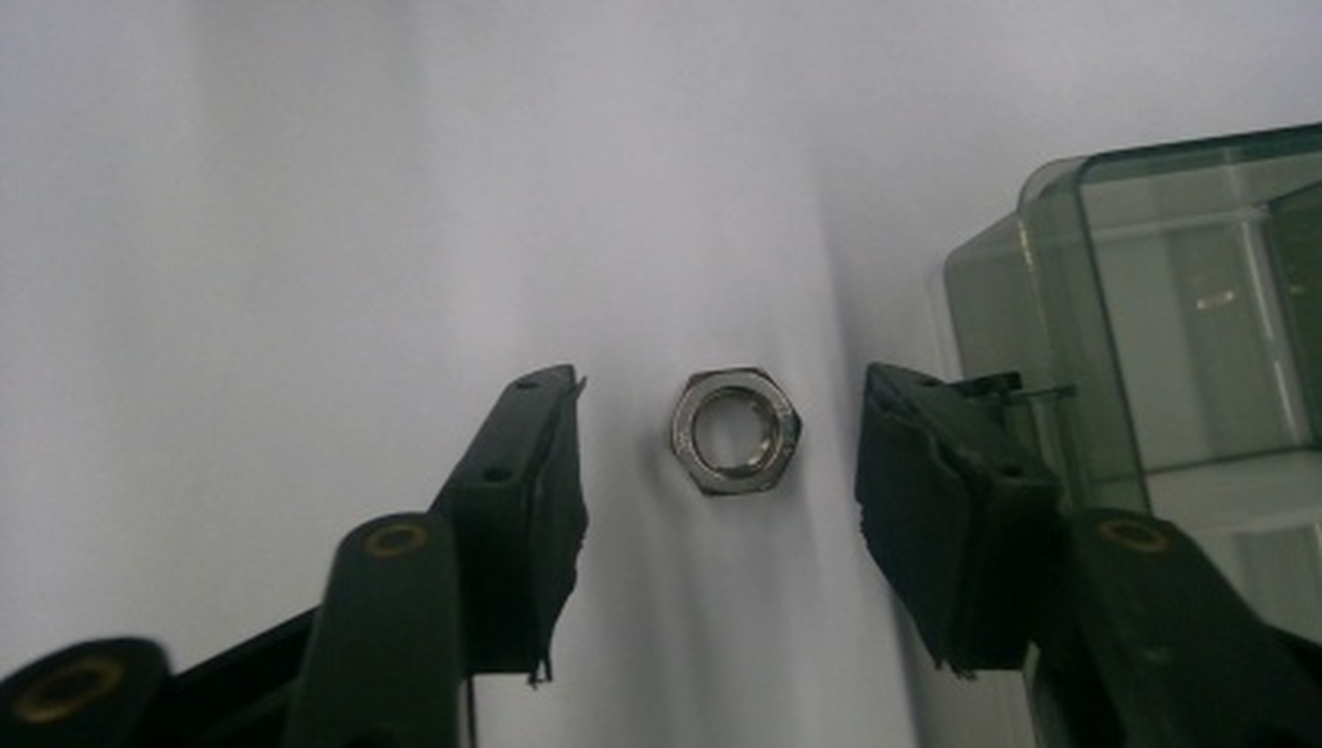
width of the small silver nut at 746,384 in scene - 2.2 cm.
